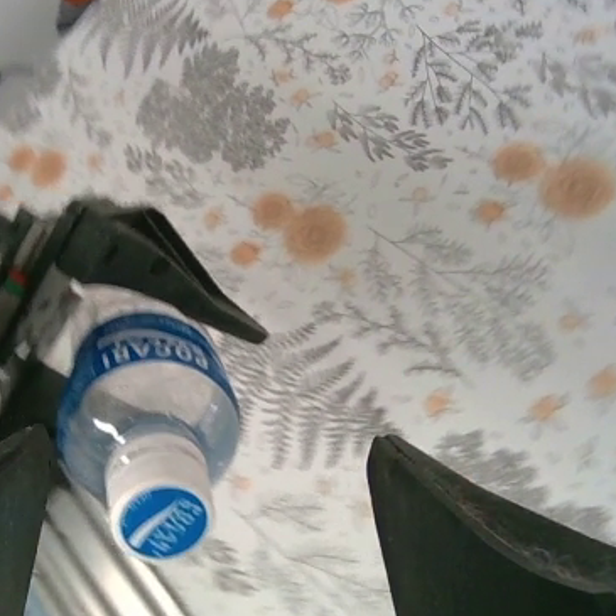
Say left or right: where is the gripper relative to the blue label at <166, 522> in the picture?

right

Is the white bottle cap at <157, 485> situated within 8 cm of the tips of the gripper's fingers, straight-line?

yes

